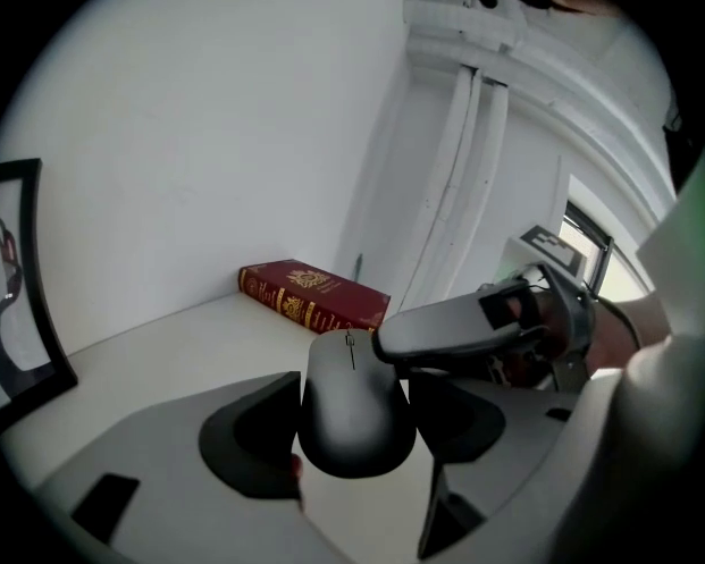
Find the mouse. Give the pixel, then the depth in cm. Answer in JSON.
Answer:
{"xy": [354, 405], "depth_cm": 8.3}

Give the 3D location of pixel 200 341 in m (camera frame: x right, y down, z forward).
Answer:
(-0.188, 0.073, 0.164)

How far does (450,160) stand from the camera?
0.60 meters

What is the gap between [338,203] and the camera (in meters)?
0.56

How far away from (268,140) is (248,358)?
1.109 ft

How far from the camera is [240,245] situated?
27.0 centimetres

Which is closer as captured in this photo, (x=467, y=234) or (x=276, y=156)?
(x=276, y=156)

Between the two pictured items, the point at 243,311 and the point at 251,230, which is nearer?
the point at 243,311

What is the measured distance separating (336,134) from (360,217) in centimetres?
45.7

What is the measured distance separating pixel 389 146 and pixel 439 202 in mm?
472

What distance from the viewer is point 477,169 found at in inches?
22.67

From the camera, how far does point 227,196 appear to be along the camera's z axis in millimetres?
212

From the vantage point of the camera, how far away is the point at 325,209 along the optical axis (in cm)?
49.8

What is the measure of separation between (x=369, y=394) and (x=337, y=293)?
22.8 centimetres

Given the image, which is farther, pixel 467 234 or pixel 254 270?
pixel 467 234

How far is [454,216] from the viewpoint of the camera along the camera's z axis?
2.155 feet

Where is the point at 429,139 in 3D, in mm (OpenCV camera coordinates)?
(431, -800, 746)

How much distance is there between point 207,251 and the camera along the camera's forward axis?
212 mm
